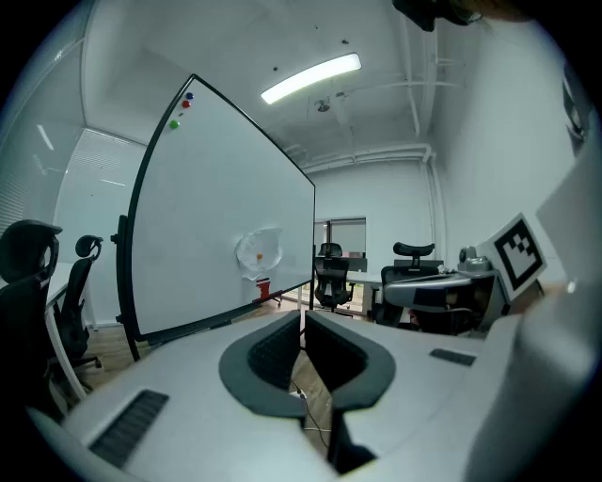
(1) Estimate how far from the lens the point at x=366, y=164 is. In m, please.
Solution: about 2.517 meters
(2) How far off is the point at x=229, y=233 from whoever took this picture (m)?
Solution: about 0.520 meters
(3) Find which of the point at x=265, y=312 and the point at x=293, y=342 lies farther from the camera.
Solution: the point at x=265, y=312
